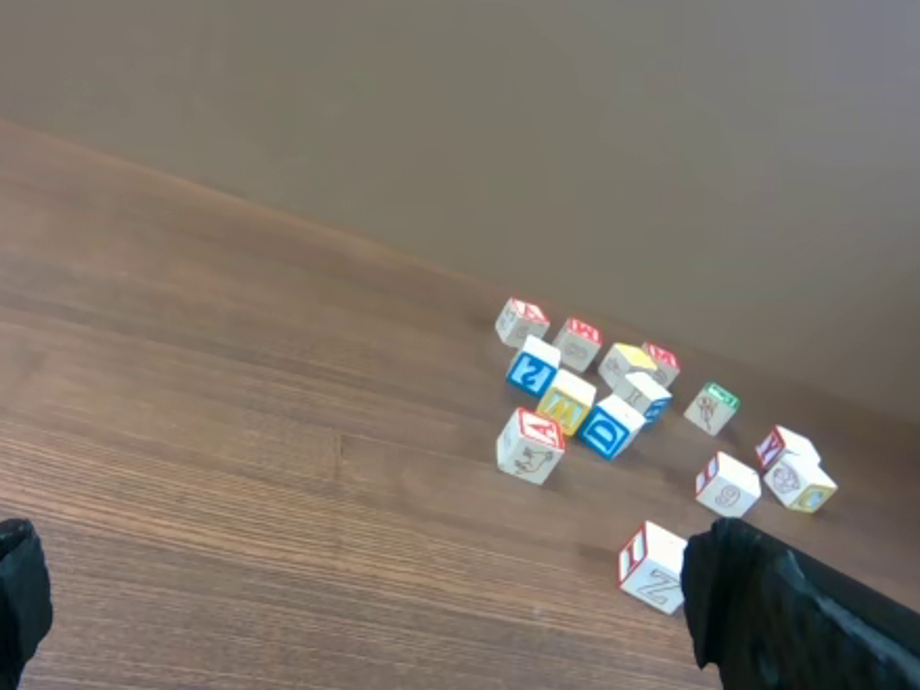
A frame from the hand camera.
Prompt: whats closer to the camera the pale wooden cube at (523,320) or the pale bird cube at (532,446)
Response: The pale bird cube, I think.

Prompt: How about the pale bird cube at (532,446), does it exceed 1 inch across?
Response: Yes

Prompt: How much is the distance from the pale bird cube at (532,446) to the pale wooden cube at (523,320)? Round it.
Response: Approximately 16 centimeters.

